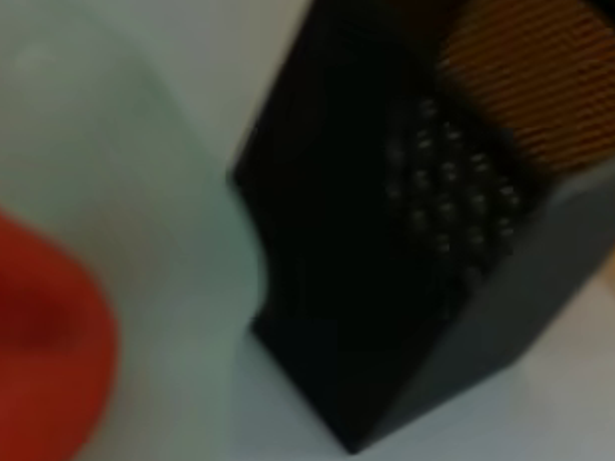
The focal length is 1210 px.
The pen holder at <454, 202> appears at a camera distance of 25.7 centimeters.
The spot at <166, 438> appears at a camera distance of 24.5 centimeters.
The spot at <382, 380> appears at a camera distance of 29.4 centimeters.
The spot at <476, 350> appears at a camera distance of 30.7 centimeters.
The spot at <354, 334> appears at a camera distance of 29.5 centimeters.
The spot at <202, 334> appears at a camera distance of 26.1 centimeters.
